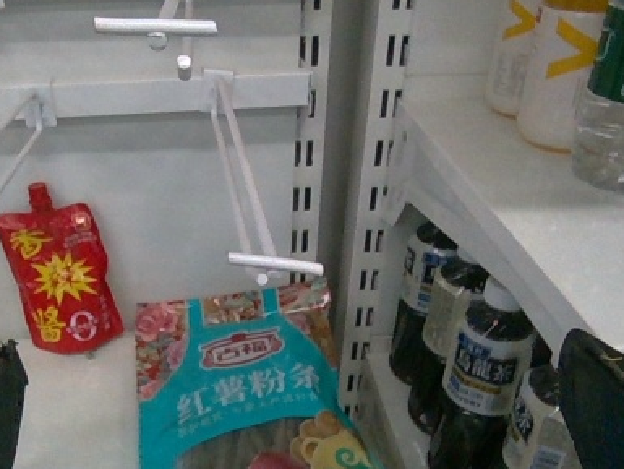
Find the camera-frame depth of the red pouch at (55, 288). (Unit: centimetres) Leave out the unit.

62.7

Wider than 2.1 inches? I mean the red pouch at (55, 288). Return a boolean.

True

